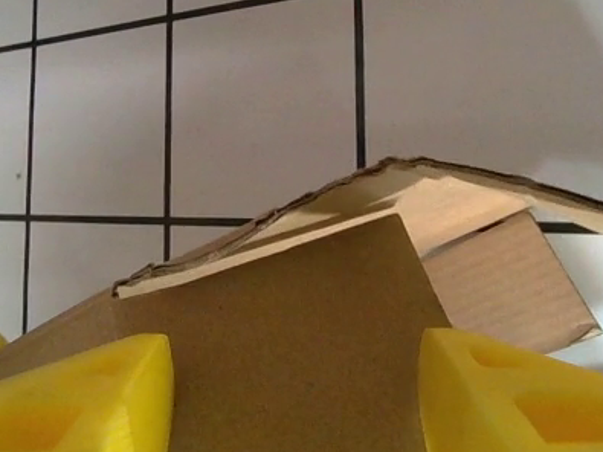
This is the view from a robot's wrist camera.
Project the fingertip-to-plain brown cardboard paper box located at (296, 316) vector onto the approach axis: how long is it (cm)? 1.2
